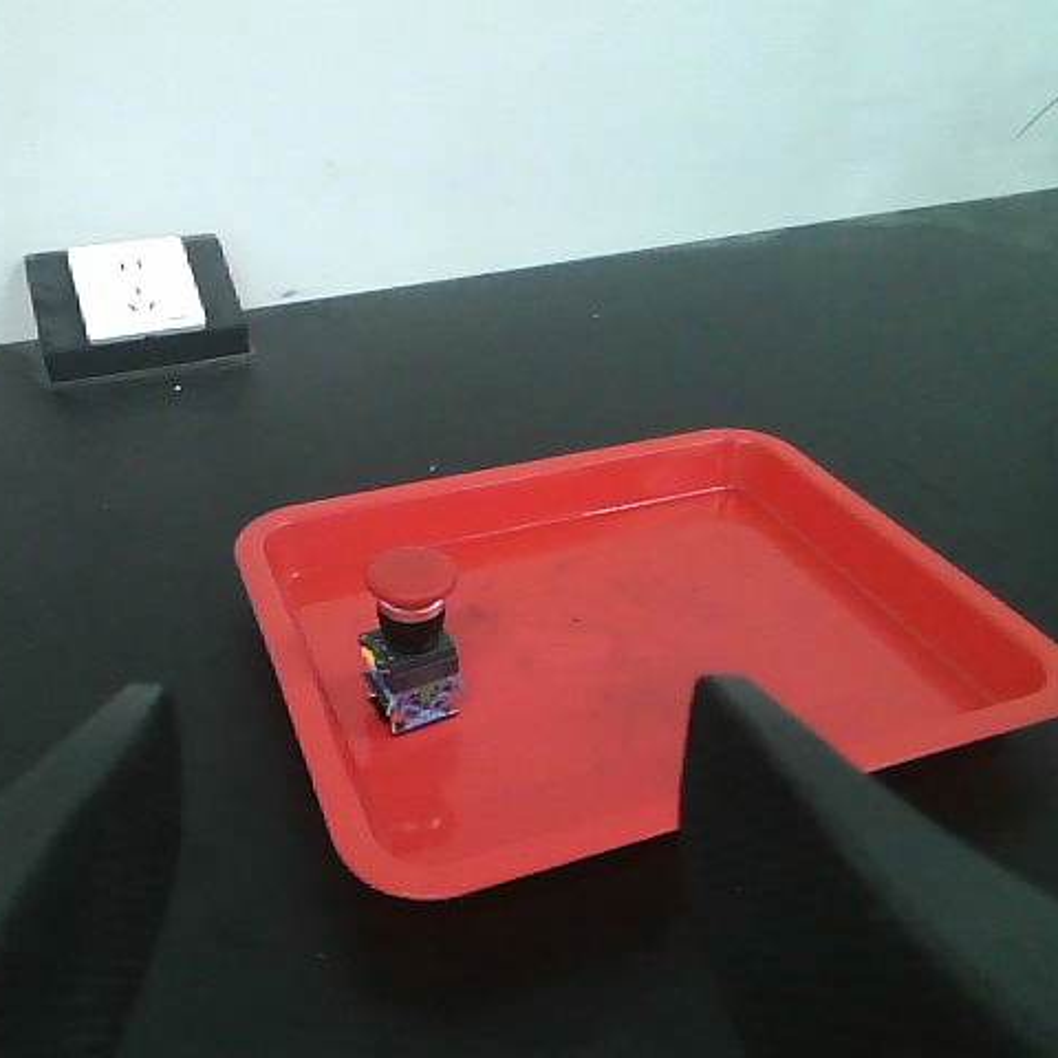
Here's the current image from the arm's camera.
How wide should I open the fingers to get around the red-capped button at <406, 578>? -> 3.7 centimeters
